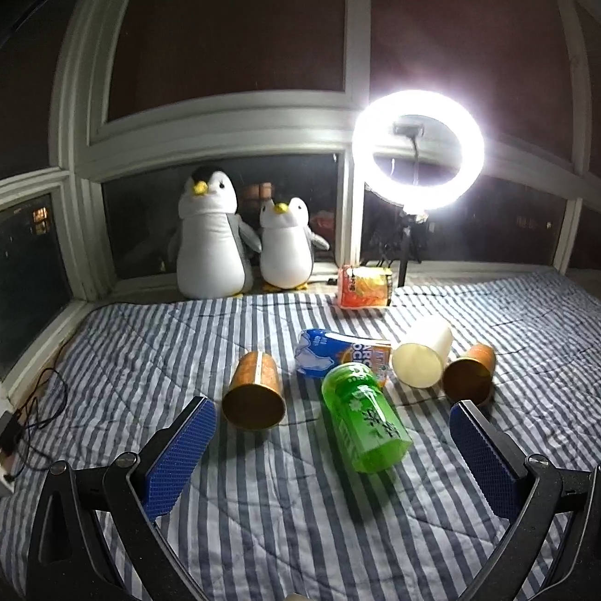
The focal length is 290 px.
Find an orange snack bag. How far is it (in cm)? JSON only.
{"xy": [364, 287], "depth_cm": 50.4}
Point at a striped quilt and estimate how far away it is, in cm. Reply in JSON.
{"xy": [285, 517], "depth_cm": 21.2}
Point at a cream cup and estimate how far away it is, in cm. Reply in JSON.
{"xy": [421, 358], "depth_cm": 34.8}
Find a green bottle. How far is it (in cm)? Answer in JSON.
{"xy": [364, 418], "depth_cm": 25.8}
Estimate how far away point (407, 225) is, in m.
0.62
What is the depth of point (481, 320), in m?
0.52
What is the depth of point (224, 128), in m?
0.46
